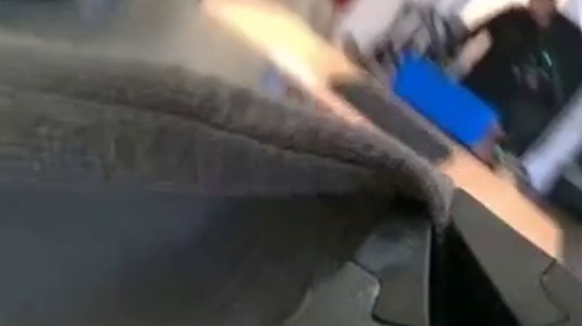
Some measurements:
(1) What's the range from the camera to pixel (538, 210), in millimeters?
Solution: 3000 mm, roughly.
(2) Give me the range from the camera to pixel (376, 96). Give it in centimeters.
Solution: 256.9 cm or so.
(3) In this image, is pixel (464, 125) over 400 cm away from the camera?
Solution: no
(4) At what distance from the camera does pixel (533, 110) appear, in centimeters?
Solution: Somewhere near 343.9 cm.
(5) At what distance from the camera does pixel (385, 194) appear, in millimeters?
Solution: 108 mm from the camera.
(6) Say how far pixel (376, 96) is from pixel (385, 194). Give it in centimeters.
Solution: Somewhere around 250.8 cm.
